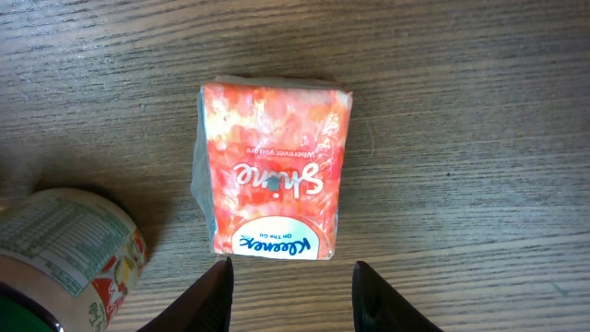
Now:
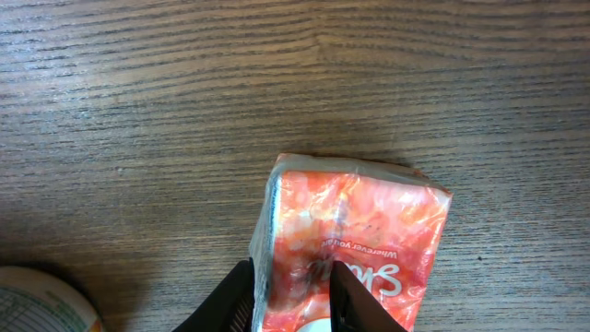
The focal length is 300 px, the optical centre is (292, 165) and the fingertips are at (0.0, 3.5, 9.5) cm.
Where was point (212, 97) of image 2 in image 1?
[213, 39]
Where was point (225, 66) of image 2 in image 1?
[222, 11]
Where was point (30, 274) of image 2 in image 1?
[82, 193]
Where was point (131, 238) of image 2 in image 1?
[156, 164]
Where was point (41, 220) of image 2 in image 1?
[85, 151]
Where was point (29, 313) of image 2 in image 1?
[88, 217]
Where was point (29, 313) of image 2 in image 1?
[87, 217]
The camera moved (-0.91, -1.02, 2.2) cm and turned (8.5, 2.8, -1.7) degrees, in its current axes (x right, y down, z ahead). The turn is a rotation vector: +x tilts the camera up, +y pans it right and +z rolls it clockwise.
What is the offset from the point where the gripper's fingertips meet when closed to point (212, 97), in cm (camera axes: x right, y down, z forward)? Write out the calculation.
Match in image 1: (213, 39)
Lens distortion: small
Without the rotation = (213, 39) rotated by (-8.5, -2.8, 1.7) degrees = (204, 85)
Parallax in y = 85 - 97 = -12 px
Pixels from centre = 85 - 165 = -80 px
Depth = (focal length * move down - pixels from centre * move ahead) / parallax = (300 * (-1.02) - (-80) * 2.2) / (-12) = (-306 - (-176)) / (-12) = -130 / (-12) = 10.8 cm
Right of the camera = (x - centre x) * depth / focal length = (212 - 292) * 10.8 / 300 = -2.9 cm
Down from the camera = (y - centre y) * depth / focal length = (97 - 165) * 10.8 / 300 = -2.4 cm
From the fingertips = (right, down, depth) - fingertips = (-2.9, -2.4, 10.8) - (0.0, 3.5, 9.5) = (-2.9, -5.9, 1.3) cm
Between the fingers? no
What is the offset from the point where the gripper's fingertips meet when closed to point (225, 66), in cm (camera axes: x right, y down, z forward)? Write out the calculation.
Match in image 1: (222, 11)
Lens distortion: small
Without the rotation = (222, 11) rotated by (-8.5, -2.8, 1.7) degrees = (215, 60)
Parallax in x = 215 - 225 = -10 px
Pixels from centre = 215 - 292 = -77 px
Depth = (focal length * move right - pixels from centre * move ahead) / parallax = (300 * (-0.91) - (-77) * 2.2) / (-10) = (-273 - (-169.4)) / (-10) = -103.6 / (-10) = 10.4 cm
Right of the camera = (x - centre x) * depth / focal length = (225 - 292) * 10.4 / 300 = -2.3 cm
Down from the camera = (y - centre y) * depth / focal length = (66 - 165) * 10.4 / 300 = -3.4 cm
From the fingertips = (right, down, depth) - fingertips = (-2.3, -3.4, 10.4) - (0.0, 3.5, 9.5) = (-2.3, -6.9, 0.9) cm
Between the fingers? no
